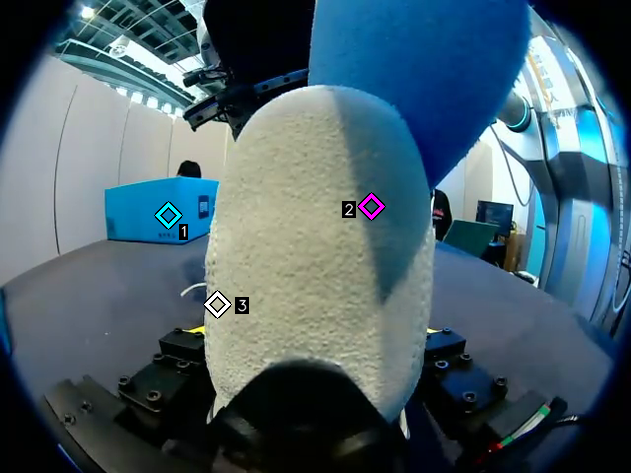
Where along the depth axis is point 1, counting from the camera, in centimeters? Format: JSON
{"answer_cm": 35.7}

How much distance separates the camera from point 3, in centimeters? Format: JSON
{"answer_cm": 5.0}

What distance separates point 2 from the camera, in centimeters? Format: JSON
{"answer_cm": 4.6}

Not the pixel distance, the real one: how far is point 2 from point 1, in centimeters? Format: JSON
{"answer_cm": 44.7}

